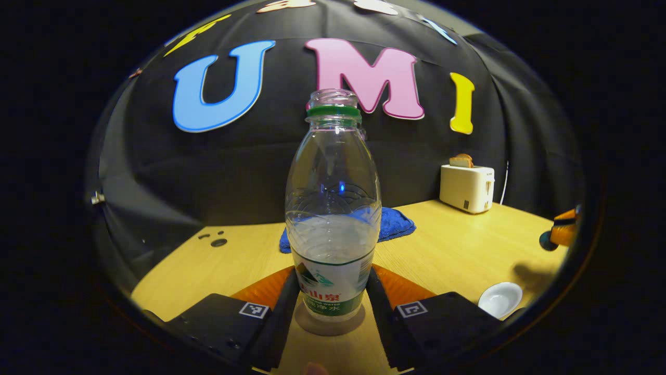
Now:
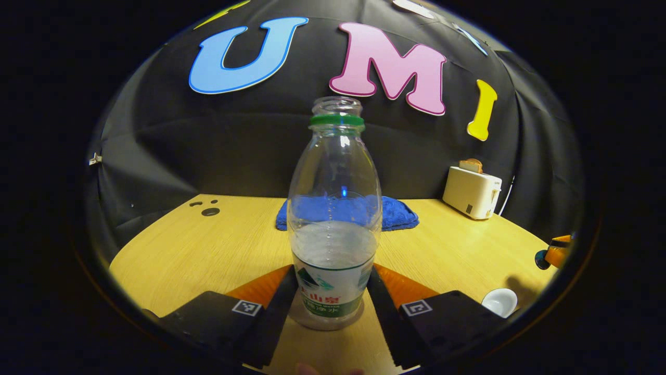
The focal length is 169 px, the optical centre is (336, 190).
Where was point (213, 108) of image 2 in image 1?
[203, 144]
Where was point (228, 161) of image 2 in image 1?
[227, 193]
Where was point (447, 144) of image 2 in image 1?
[432, 144]
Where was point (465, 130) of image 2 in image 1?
[448, 128]
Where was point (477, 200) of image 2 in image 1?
[473, 195]
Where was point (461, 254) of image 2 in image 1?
[461, 252]
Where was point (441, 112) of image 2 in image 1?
[420, 115]
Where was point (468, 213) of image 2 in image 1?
[466, 209]
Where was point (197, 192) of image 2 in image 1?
[203, 225]
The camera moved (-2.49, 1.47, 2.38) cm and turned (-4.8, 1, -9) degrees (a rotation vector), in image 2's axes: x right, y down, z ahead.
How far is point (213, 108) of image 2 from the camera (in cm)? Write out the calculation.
In image 1: (203, 144)
Lens distortion: too large to triangulate
Depth by eye ≈ 28.4 cm
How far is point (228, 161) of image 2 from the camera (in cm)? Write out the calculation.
In image 1: (227, 193)
Lens distortion: too large to triangulate
Depth by eye ≈ 37.5 cm
